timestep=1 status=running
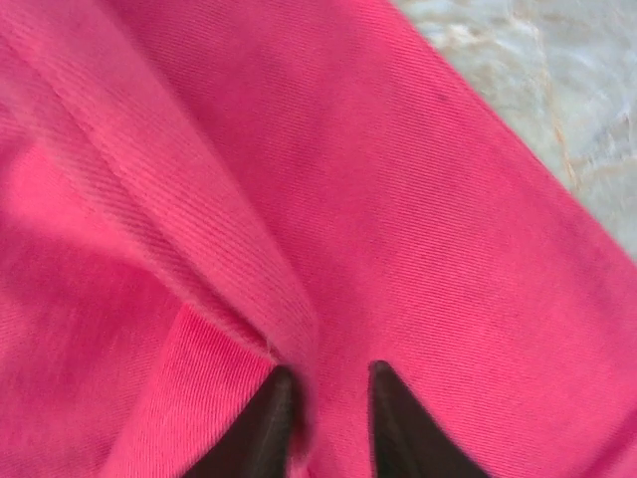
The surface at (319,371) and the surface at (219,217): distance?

7.6 cm

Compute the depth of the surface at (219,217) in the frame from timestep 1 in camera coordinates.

11.4 cm

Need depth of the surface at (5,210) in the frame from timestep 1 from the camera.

13.3 cm

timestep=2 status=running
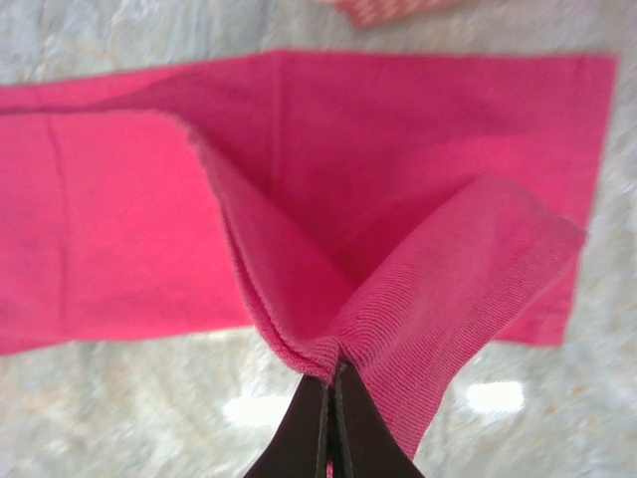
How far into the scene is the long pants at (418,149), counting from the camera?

28.9 cm

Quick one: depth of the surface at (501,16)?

26.2 cm

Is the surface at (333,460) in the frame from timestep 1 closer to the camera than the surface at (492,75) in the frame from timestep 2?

Yes

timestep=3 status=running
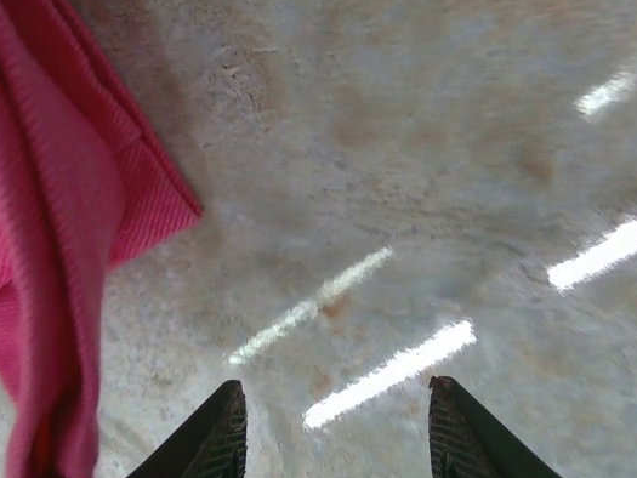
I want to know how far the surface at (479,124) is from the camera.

9.0 cm

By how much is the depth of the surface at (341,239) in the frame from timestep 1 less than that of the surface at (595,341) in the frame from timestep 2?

12.6 cm

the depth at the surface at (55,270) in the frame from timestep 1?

13.7 cm

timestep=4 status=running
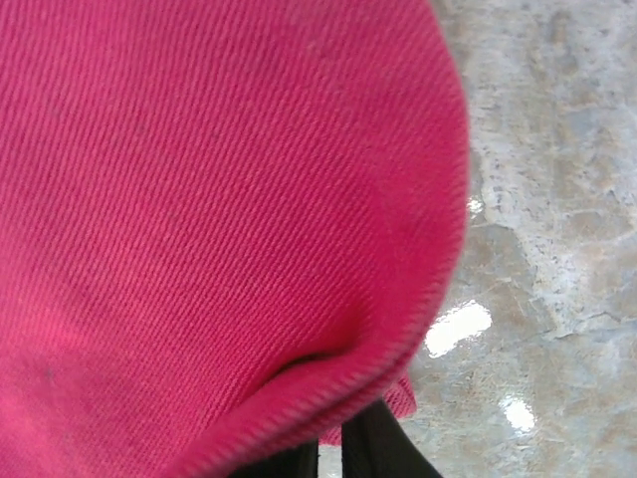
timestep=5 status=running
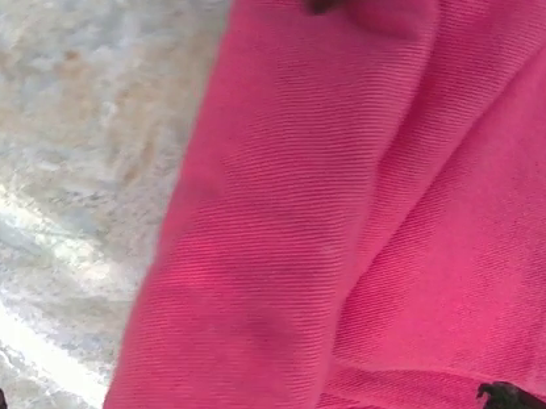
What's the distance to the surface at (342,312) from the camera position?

22.4 cm

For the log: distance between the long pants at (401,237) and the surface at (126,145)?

12.2 cm

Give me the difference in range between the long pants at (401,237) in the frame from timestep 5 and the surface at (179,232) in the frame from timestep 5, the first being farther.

4.5 cm

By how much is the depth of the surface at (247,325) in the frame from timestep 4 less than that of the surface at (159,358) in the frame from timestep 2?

29.3 cm

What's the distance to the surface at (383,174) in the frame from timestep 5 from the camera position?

19.8 cm

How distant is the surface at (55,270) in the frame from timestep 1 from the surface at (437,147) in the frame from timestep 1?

15.2 cm

